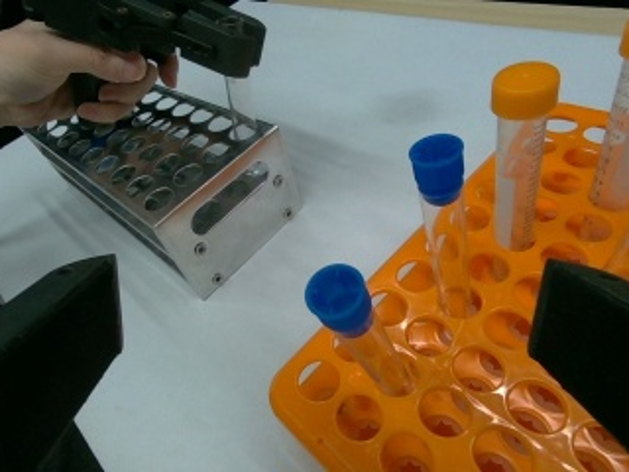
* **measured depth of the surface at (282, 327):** 25.8cm
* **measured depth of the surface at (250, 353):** 25.0cm
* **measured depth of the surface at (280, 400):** 17.8cm
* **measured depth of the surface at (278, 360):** 24.4cm
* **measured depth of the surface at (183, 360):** 25.6cm
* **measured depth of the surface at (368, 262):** 27.8cm
